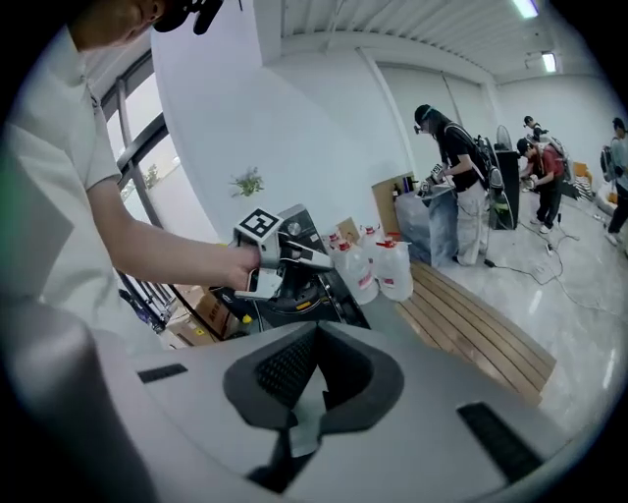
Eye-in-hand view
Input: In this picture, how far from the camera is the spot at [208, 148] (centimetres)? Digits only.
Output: 106
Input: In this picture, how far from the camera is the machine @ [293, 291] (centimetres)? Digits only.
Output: 28
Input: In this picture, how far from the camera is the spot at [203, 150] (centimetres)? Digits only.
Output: 106
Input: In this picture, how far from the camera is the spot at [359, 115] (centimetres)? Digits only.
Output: 120
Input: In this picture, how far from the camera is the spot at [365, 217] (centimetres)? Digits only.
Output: 159
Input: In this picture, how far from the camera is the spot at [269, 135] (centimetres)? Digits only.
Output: 114
